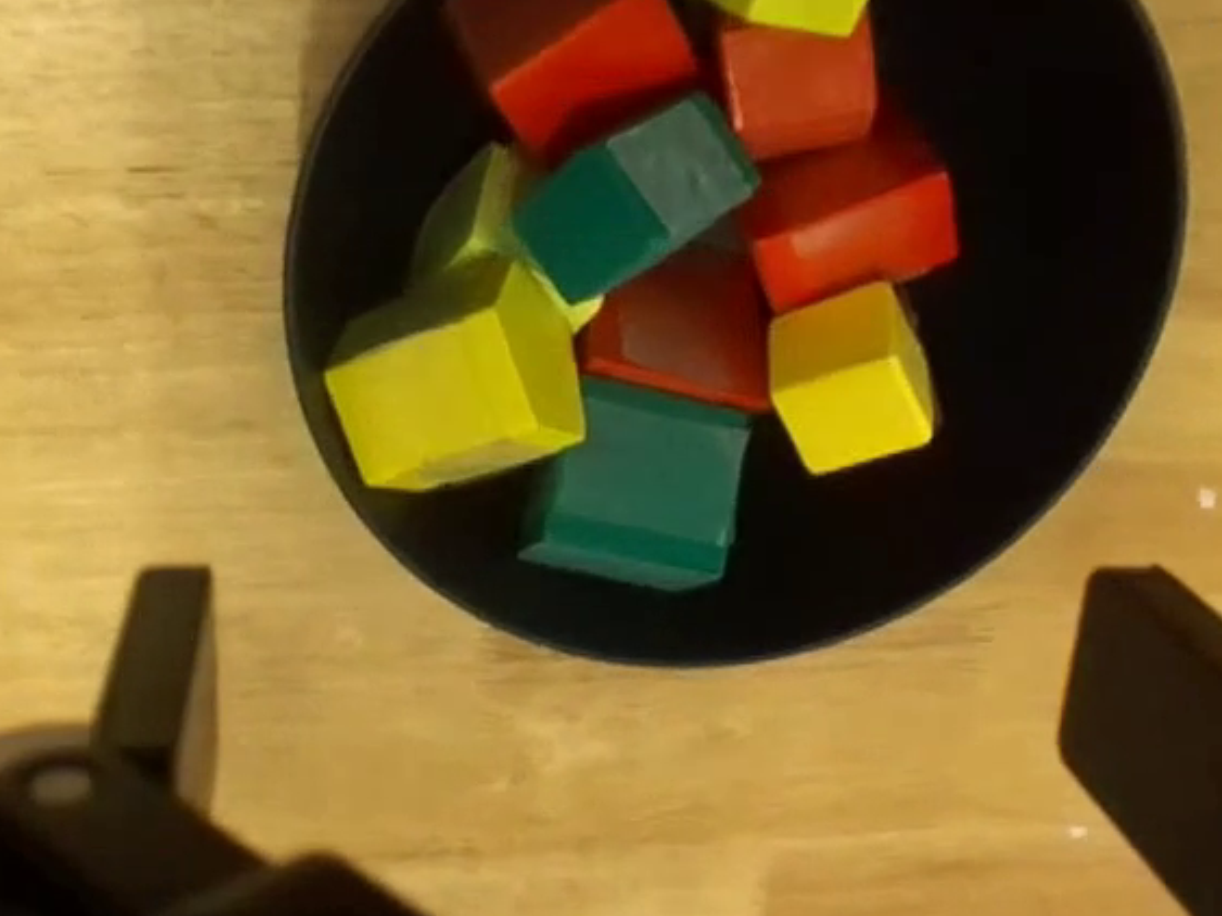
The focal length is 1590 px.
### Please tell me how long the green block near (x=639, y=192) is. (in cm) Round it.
5 cm

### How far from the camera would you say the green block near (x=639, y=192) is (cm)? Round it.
30 cm

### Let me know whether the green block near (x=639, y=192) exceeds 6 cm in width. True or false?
False

